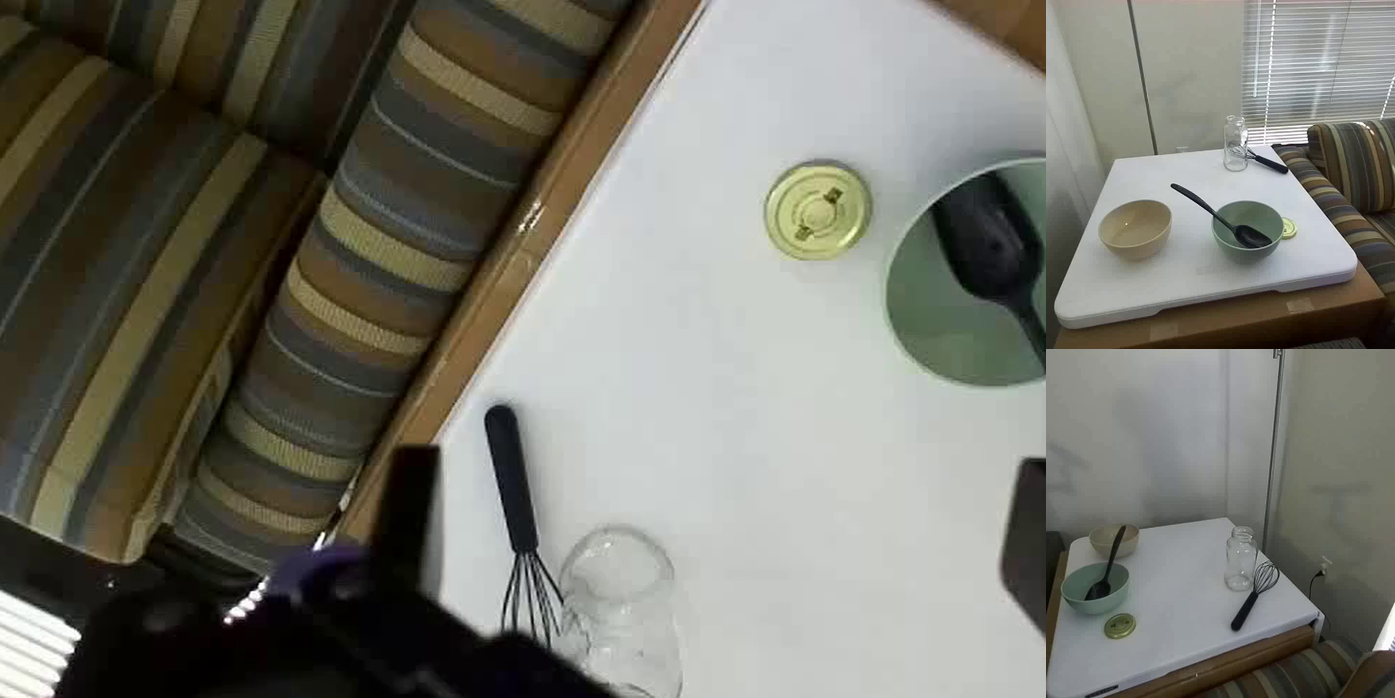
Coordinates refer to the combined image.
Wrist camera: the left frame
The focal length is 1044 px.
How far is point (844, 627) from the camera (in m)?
0.863
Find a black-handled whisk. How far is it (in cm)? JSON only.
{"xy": [514, 479], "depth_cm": 79.8}
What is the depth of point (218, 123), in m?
0.923
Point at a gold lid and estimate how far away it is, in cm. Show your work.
Position in the image: (818, 211)
Edge pixels: (763, 210), (871, 210)
Span in the image = 871 - 763 = 108 px
Actual span ~ 6.9 cm
Distance from the camera = focal length * actual span / span in the image = 1044 * 6.9 / 108 = 66.7 cm
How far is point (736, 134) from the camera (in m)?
0.669
